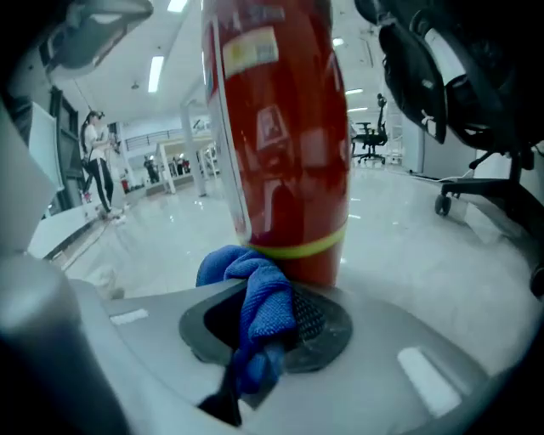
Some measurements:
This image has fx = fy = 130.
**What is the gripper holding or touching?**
A blue cloth

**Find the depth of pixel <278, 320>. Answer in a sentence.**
It's about 2.3 inches away.

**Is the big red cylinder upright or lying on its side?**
Upright

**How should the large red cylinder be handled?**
Keep it upright and avoid knocking it over

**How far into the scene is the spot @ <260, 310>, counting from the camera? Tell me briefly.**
2.6 inches.

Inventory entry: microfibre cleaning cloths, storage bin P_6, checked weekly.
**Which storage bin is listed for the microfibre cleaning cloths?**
The cleaning cloths are listed in storage bin P_6.

